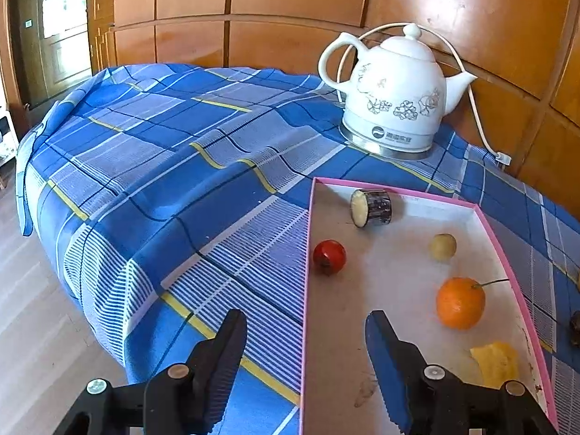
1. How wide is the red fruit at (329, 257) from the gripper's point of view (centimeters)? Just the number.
2.7
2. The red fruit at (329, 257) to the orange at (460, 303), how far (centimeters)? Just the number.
10.5
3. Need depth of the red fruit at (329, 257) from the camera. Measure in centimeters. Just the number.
21.3
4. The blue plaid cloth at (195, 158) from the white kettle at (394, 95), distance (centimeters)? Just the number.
26.4
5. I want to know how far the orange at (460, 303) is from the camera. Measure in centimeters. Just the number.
18.5
